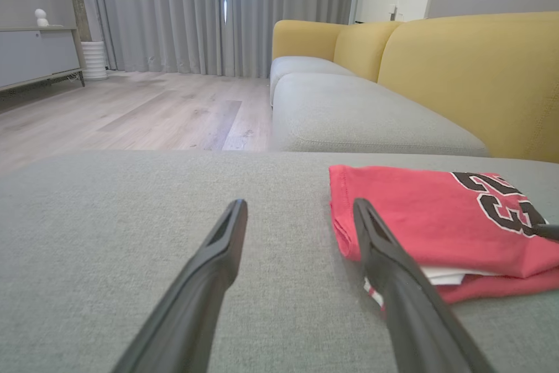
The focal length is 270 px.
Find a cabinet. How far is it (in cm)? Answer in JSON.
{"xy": [5, 58], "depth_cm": 157.9}
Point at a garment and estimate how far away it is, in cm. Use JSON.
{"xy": [443, 218], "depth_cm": 23.2}
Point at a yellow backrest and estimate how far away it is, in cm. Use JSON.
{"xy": [498, 74], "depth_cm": 72.7}
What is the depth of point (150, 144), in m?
1.358
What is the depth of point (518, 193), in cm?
27.2
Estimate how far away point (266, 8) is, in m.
3.103
